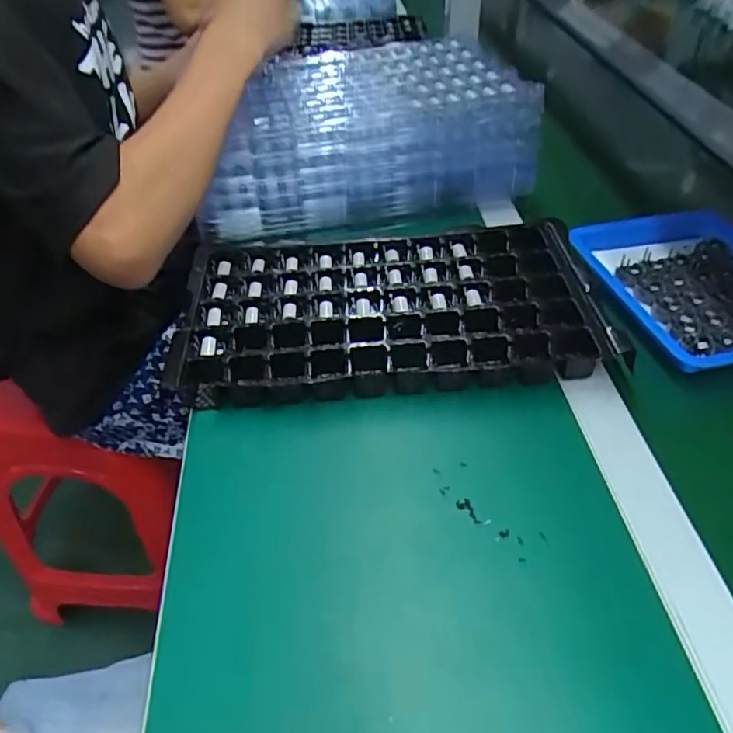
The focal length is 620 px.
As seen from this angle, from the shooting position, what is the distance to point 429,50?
71.9cm

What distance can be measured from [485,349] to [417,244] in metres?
0.14

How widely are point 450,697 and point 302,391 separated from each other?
0.23 meters

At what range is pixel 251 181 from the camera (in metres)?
0.60

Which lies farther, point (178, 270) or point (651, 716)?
point (178, 270)

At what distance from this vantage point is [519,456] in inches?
17.14

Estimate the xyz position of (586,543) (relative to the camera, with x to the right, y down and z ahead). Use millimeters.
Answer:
(138, 111, 386)

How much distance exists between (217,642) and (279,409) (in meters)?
0.17

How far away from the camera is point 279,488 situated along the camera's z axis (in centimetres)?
44.1

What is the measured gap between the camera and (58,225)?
0.47 m

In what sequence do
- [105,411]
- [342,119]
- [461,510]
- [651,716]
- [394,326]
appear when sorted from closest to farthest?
[651,716]
[461,510]
[394,326]
[342,119]
[105,411]

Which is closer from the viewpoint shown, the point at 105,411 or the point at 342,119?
the point at 342,119

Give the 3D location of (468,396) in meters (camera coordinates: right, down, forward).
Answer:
(0.081, 0.024, 0.492)

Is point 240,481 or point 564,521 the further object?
point 240,481

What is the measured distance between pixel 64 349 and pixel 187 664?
40.4 cm

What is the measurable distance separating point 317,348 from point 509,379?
15.6 cm

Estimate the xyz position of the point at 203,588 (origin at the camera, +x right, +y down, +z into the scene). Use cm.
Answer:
(-10.6, 14.5, 40.1)

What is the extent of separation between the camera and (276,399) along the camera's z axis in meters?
0.48

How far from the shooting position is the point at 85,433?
750 millimetres

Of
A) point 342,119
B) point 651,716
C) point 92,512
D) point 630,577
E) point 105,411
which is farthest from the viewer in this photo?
point 92,512

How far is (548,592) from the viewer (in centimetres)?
37.5

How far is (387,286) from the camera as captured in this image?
553mm

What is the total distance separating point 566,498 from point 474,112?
1.422 ft
